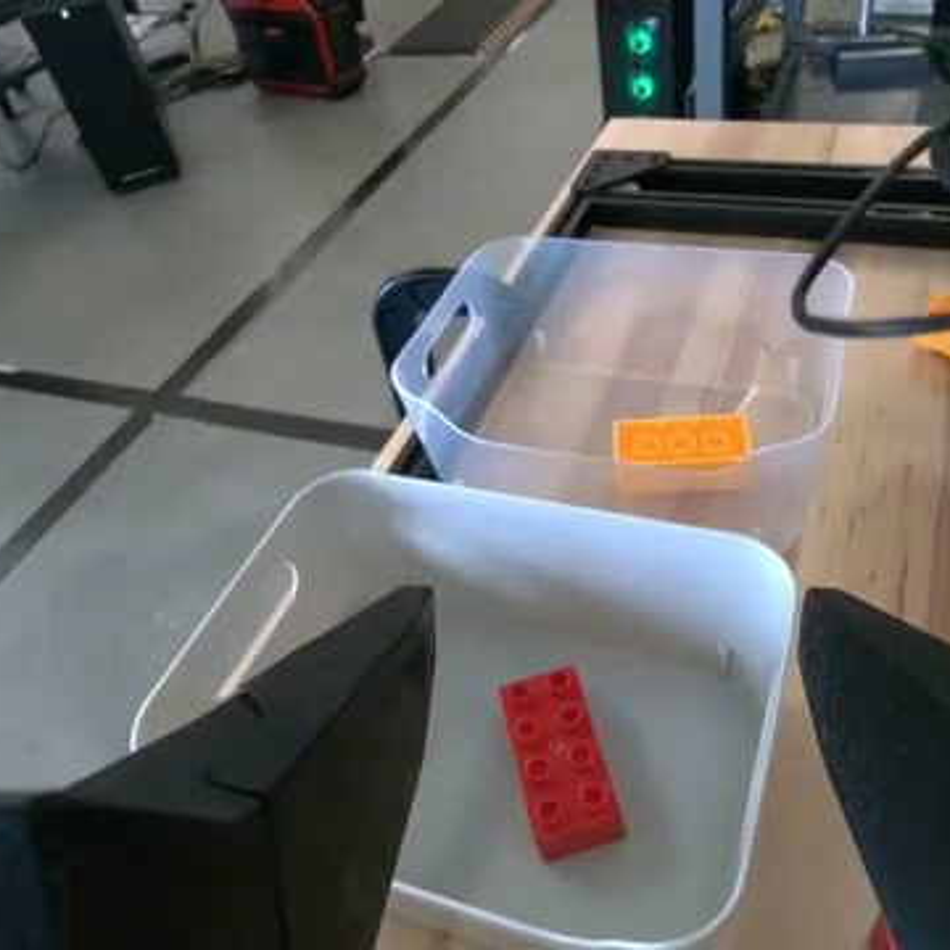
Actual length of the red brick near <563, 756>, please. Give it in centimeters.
6.6cm

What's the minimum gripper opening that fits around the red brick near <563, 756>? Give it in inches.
1.2in

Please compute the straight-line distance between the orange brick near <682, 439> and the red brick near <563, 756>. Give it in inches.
6.5in

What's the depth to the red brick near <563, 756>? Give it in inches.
11.9in

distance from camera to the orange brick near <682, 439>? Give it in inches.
15.9in

